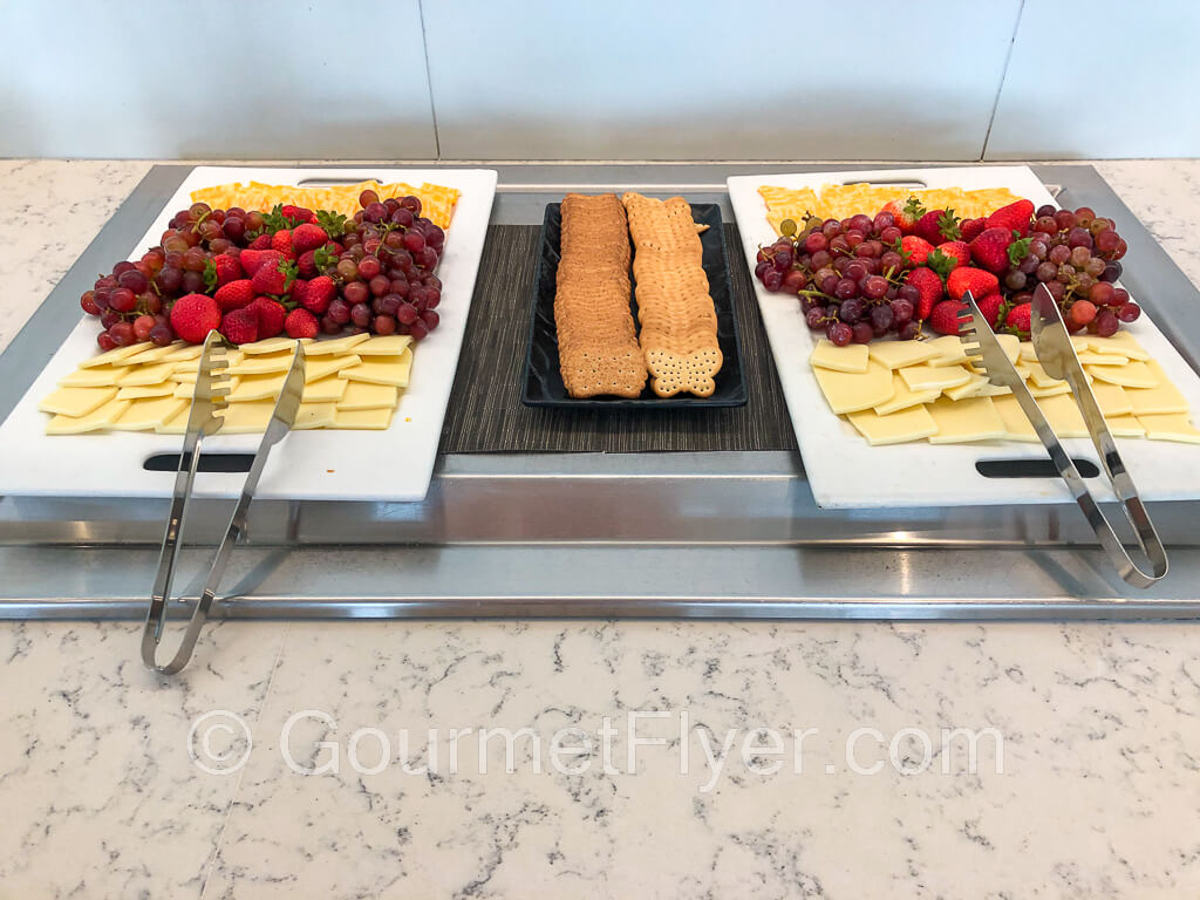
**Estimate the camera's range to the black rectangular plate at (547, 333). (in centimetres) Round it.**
95 cm.

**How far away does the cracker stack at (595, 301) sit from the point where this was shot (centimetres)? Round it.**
95 cm.

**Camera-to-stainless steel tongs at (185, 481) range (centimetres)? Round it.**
80 cm.

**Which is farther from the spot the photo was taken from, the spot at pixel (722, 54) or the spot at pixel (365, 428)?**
The spot at pixel (722, 54).

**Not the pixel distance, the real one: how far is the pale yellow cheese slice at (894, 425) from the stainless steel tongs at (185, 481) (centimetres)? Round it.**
48 cm.

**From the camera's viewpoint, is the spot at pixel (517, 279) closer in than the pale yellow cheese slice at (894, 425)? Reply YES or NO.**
NO.

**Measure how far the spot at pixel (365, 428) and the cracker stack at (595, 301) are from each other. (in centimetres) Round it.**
22 cm.

